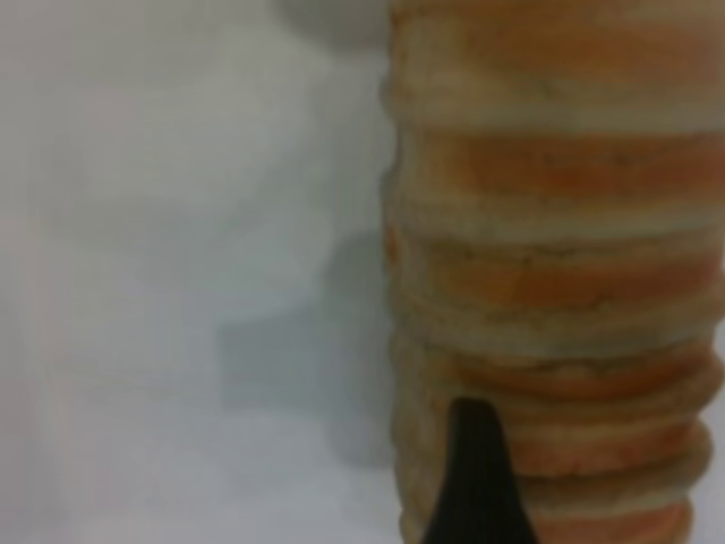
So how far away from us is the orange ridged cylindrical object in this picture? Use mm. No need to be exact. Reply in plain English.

Close to 106 millimetres.

